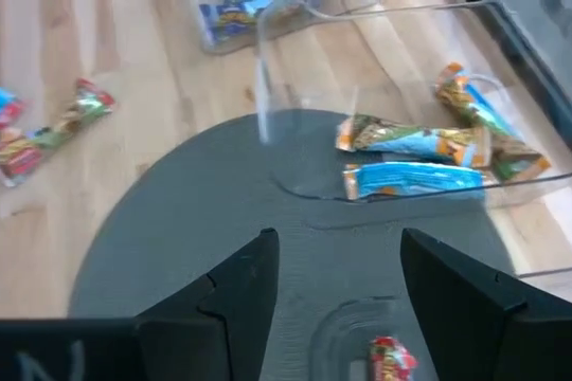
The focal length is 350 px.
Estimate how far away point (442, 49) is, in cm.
38.1
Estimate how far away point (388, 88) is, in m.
0.363
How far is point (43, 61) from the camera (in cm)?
39.1
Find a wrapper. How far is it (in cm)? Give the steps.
Location: (393, 178)
Edge pixels: (345, 182), (480, 172)
Apparent span = sqrt((480 - 345)^2 + (182 - 172)^2) = 135 px
Real span ≈ 11.7 cm
Depth = focal length * real span / apparent span = 350 * 11.7 / 135 = 30.3 cm
